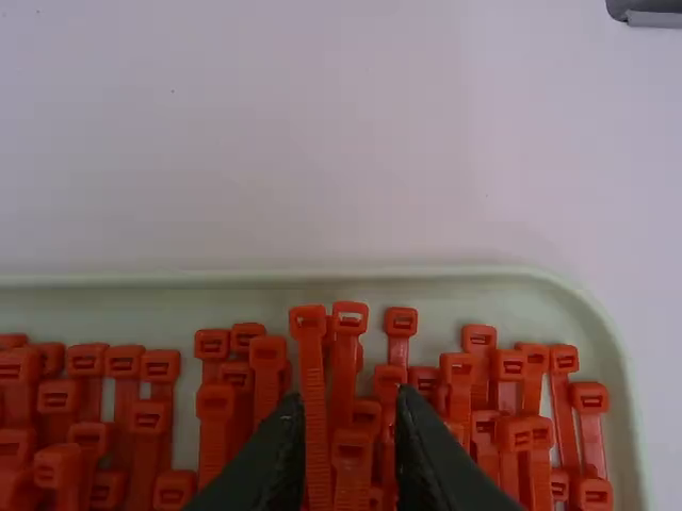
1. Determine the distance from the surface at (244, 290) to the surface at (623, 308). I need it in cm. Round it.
Roughly 13 centimetres.
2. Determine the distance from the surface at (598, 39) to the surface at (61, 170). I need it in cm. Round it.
Roughly 20 centimetres.
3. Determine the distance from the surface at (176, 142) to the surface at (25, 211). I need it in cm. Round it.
Roughly 5 centimetres.
